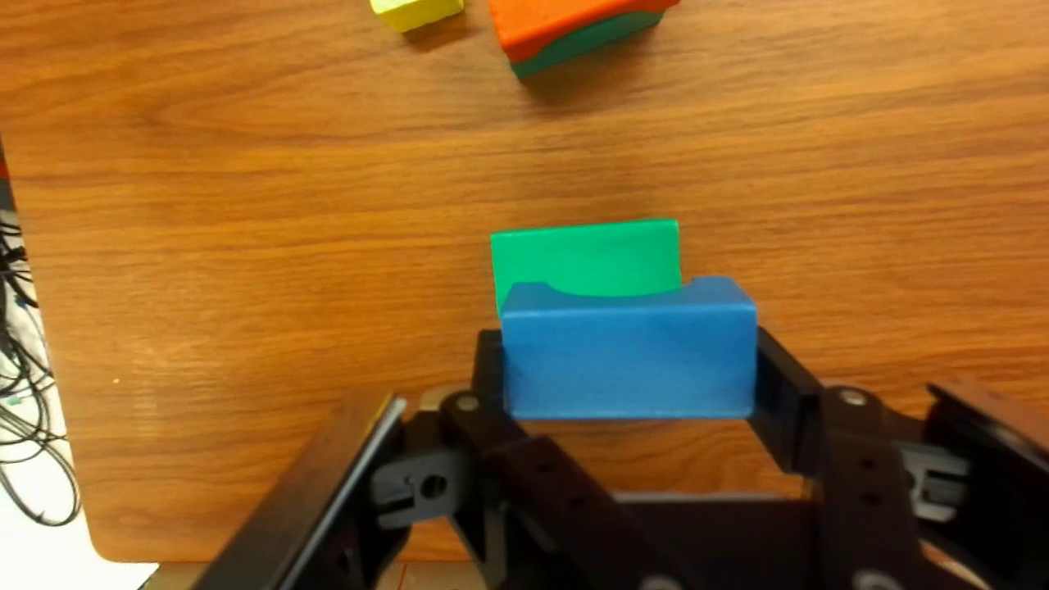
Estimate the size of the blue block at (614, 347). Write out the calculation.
True size ≈ 6.2 cm
Opposite edges: (504, 348), (756, 347)
Size in pixels = √((756 − 504)² + (348 − 347)²) = 252 px
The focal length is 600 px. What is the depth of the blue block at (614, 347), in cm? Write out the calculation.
Depth = focal length × true size / size in pixels = 600 × 6.2 / 252 = 14.8 cm
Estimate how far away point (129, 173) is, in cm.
27.4
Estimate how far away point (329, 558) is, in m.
0.084
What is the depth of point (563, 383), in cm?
15.2
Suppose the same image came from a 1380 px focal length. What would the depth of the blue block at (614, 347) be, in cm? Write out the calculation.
Depth = focal length × true size / size in pixels = 1380 × 6.2 / 252 = 34.0 cm
